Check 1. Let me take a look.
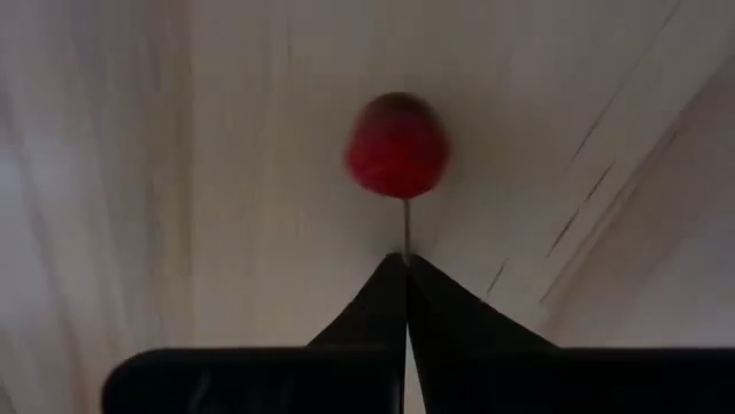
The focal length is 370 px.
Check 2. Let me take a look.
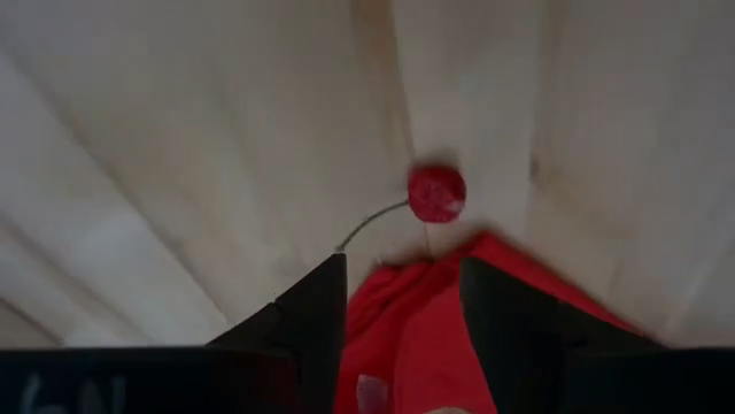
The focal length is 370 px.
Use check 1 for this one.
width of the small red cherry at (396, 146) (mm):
23
